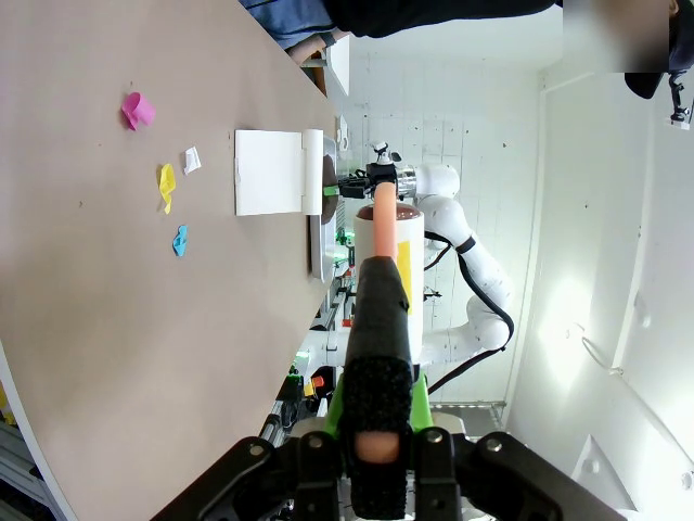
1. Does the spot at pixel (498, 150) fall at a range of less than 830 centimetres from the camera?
Yes.
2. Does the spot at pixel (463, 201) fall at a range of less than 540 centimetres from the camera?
Yes.
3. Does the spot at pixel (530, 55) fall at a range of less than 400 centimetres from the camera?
Yes.
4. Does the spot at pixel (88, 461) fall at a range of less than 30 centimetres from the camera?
Yes.
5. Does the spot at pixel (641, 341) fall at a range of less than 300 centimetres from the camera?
Yes.
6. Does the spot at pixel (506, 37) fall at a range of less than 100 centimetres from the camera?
No.
